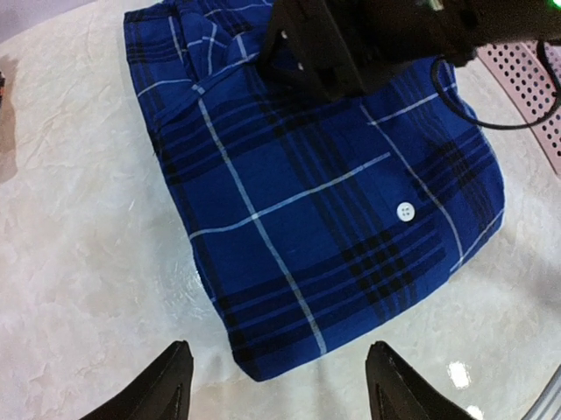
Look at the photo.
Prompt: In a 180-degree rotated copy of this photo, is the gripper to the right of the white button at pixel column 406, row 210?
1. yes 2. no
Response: 1.

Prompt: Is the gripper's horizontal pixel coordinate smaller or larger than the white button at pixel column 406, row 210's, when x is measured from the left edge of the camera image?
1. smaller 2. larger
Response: 1.

